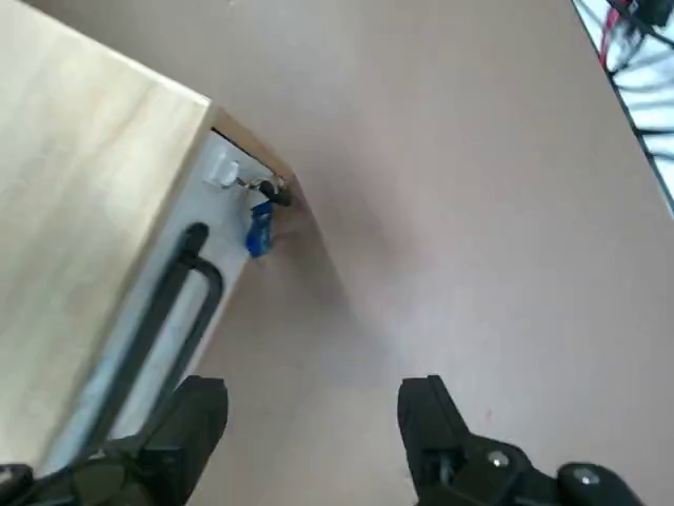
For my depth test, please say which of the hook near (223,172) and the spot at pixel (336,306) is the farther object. the spot at pixel (336,306)
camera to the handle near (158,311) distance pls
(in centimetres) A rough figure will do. about 25 centimetres
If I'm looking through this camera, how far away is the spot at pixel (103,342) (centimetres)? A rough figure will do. about 22 centimetres
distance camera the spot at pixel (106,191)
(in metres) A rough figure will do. about 0.21 metres
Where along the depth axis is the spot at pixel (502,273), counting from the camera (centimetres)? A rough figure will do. about 39 centimetres
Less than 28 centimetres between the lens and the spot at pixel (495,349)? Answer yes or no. no
